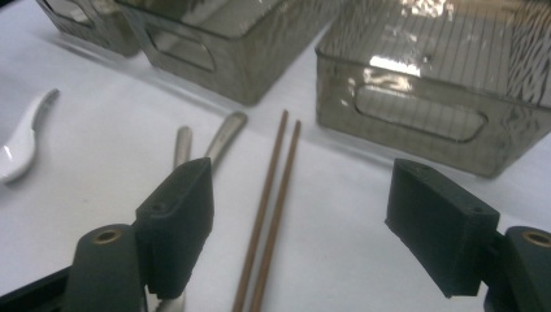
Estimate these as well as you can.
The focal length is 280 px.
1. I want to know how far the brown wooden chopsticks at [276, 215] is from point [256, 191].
Around 0.027 m.
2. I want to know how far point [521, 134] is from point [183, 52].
Around 0.269 m.
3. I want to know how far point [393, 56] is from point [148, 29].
Around 0.250 m.
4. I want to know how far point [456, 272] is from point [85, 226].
Around 0.249 m.
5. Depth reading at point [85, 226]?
Around 0.222 m.
